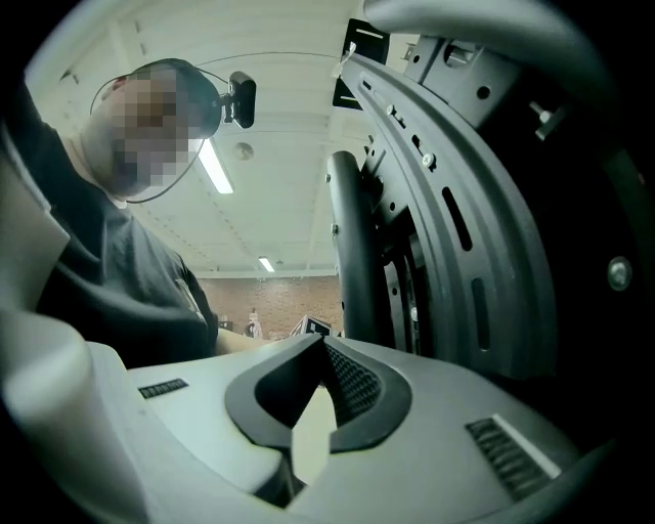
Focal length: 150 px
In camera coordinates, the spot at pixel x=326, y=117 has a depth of 1.16 m.
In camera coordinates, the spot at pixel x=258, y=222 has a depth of 2.67 m.
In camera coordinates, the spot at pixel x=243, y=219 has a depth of 2.55 m.
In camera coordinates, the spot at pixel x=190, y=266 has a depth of 4.28 m.
